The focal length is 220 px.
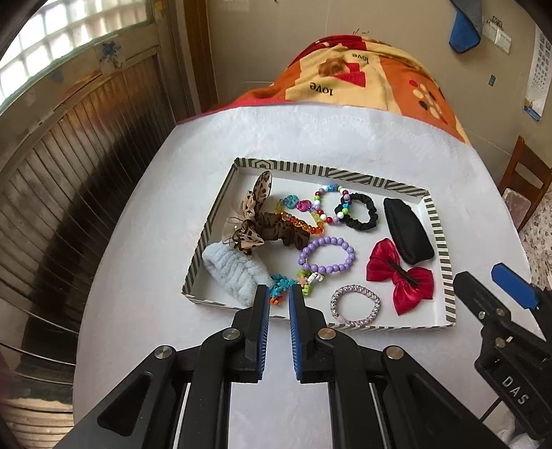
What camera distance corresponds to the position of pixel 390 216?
29.1cm

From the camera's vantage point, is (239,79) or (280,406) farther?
(239,79)

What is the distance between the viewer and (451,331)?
206 mm

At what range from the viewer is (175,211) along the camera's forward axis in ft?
1.041

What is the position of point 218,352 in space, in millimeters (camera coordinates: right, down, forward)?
(-20, 44, 65)

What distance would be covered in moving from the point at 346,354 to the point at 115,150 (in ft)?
1.755

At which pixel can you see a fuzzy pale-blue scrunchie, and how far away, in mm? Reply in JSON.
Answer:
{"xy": [233, 272], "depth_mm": 228}

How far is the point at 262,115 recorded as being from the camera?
39.8 centimetres

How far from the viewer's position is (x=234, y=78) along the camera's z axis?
2.136 ft

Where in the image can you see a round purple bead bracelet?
(327, 255)

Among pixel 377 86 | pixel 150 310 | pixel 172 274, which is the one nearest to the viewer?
pixel 150 310

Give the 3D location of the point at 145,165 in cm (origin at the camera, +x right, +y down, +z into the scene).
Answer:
(-34.2, -15.7, 49.3)

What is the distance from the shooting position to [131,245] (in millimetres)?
282

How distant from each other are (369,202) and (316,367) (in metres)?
0.283

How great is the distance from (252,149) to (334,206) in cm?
17.9

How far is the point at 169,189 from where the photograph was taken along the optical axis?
1.132 feet

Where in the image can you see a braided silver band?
(355, 304)

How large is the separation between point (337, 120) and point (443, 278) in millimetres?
335

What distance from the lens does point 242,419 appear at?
163 mm

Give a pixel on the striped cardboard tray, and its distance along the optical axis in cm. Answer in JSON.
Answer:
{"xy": [436, 223], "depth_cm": 27.3}

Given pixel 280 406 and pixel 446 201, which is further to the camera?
pixel 446 201

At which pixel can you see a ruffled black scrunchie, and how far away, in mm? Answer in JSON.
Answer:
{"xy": [359, 217], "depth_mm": 312}
